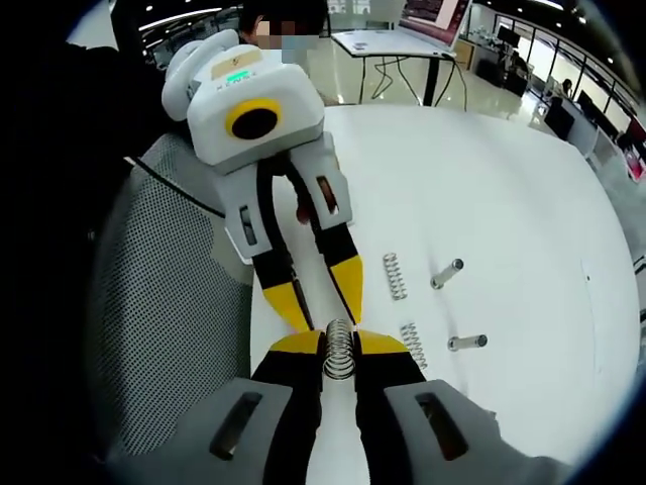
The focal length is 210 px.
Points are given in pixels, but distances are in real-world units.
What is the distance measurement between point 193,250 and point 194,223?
3.0 centimetres

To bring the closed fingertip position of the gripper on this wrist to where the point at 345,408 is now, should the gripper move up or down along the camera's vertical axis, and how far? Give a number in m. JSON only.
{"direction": "down", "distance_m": 0.104}

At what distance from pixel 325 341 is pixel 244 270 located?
0.200 meters

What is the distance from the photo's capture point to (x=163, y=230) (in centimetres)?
16.9

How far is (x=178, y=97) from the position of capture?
0.231ft

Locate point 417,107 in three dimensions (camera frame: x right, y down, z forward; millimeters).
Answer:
(211, -324, 415)

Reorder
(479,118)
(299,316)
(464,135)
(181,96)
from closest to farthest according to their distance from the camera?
1. (181,96)
2. (299,316)
3. (464,135)
4. (479,118)

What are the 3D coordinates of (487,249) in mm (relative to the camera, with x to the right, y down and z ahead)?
(209, 11, 231)

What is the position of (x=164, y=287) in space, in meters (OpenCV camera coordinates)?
(-0.165, 0.046, 0.161)

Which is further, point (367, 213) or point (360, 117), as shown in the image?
point (360, 117)

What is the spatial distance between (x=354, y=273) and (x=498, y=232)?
9.91 inches

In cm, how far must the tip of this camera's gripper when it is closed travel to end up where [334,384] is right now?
9.7

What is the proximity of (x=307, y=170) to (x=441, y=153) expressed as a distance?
1.028ft

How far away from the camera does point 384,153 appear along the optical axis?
0.333 m

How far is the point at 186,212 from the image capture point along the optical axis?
198 mm

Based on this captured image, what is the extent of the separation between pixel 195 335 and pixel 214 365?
0.041m

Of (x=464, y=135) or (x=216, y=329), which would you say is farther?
(x=464, y=135)

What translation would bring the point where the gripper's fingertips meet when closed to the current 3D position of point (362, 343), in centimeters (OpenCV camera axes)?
(1.1, -1.4, -3.3)

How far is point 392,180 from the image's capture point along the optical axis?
0.299m

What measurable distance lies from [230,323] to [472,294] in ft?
0.953

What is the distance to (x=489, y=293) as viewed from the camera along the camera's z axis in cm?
20.2

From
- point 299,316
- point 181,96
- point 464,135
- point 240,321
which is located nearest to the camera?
point 181,96

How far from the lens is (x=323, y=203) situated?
133mm

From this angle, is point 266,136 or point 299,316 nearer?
point 266,136

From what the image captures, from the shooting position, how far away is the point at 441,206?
26.9 centimetres

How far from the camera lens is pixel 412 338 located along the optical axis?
0.632ft

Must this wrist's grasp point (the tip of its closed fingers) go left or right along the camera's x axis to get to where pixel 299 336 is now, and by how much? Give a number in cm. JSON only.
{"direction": "left", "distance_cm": 2.0}
